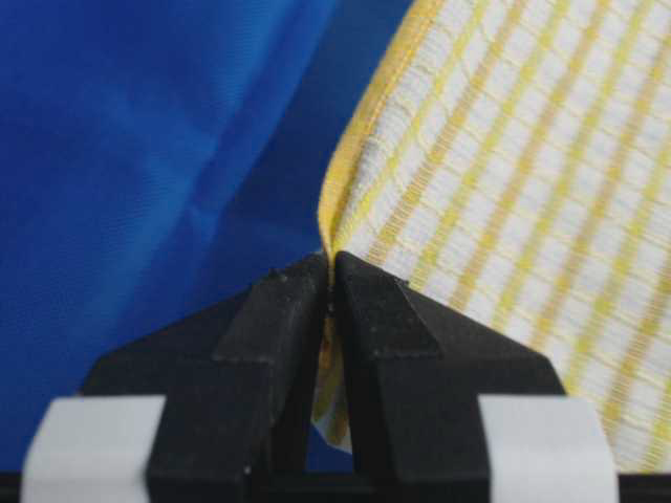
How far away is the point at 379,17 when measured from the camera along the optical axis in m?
0.227

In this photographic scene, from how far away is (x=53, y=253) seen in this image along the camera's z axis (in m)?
0.201

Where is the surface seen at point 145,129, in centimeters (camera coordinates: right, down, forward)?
(-5.7, -3.8, 21.3)

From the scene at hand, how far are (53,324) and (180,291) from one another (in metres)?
0.038

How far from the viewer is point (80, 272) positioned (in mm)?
198

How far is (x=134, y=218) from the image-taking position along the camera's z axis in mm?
204

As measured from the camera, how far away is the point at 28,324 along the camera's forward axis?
0.631 ft

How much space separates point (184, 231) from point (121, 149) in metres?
0.035

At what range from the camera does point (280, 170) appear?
0.688ft

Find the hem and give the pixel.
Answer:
(346,169)

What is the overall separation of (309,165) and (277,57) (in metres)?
0.042

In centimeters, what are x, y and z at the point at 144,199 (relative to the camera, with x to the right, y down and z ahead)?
(-5.5, -1.5, 20.6)

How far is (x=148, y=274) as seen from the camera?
0.198 meters

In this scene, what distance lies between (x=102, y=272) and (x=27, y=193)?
0.121ft

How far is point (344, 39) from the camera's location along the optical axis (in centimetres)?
22.5
